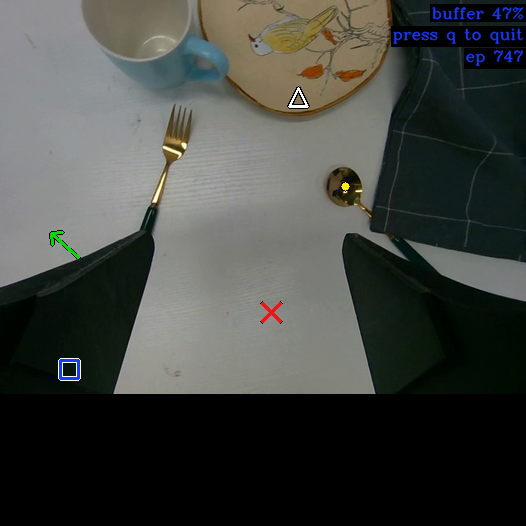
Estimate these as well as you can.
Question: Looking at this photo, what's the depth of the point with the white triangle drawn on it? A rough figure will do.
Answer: 337 mm

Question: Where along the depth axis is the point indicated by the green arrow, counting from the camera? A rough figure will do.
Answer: 327 mm

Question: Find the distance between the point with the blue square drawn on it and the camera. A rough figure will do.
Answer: 85 mm

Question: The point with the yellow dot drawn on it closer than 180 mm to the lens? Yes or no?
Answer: no

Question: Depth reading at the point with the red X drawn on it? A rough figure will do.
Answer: 351 mm

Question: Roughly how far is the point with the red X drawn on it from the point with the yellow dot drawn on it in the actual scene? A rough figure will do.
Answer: 158 mm

